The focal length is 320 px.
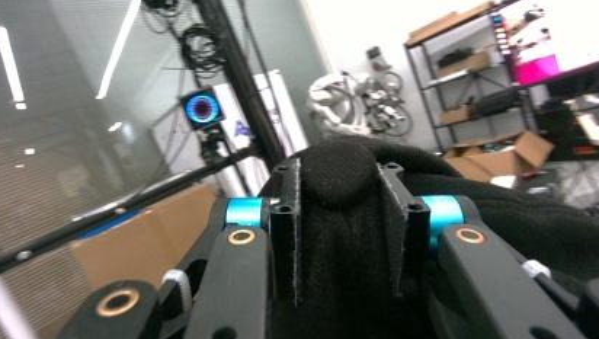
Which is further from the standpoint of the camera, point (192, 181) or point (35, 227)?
point (35, 227)

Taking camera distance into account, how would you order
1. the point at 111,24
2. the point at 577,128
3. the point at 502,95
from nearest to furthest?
the point at 577,128, the point at 502,95, the point at 111,24

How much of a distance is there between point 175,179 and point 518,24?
155.5 centimetres

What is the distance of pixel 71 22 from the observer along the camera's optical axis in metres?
2.532

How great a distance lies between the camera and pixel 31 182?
2.248 meters

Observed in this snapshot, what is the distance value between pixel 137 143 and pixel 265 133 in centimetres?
188.7

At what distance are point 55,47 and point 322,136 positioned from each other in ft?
7.637

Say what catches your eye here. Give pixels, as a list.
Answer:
- hat (343, 175)

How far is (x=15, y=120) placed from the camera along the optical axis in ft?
7.367

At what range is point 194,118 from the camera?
3.632 feet

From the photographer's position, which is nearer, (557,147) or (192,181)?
(192,181)

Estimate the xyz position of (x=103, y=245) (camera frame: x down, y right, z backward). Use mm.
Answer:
(368, -953, -1540)

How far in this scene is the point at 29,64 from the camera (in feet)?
7.668

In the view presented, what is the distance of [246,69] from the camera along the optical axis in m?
1.269

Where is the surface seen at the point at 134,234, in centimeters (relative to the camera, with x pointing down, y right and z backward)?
(33.2, -83.7, -160.5)

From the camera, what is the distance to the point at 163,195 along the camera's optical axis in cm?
108.3

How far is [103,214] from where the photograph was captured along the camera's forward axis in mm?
969

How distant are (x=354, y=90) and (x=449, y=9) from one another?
3.444 ft
